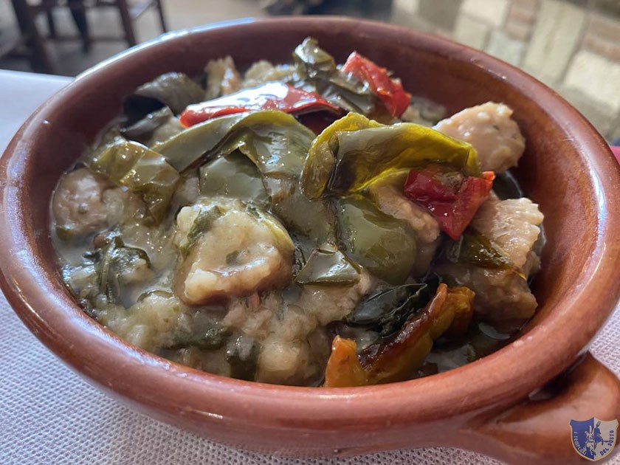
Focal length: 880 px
How far is the roasted red pepper @ <257, 102> from me, looking through this camera? Report lengths in cm.
Answer:
approx. 26.7 cm
Quick one: depth of the dark green leaf @ <247, 137>? Report lengths in cm.
Answer:
approx. 25.1 cm
From where this photo was taken, how far away is the cooked green leafy vegetable @ <376, 154>? Report lengths in cm.
Answer:
approx. 23.8 cm
When you look at this photo, can you tell me which of the two, pixel <103, 315> or pixel <111, 123>, is positioned farther away from the camera that took it?
Answer:
pixel <111, 123>
Please estimate how far the cooked green leafy vegetable @ <376, 154> lies from the roasted red pepper @ <257, 102>. Report lengths in cm.
Answer:
approx. 4.9 cm
Find the distance between pixel <322, 108> and the camera. Report lengths in cm.
Answer:
approx. 26.7 cm
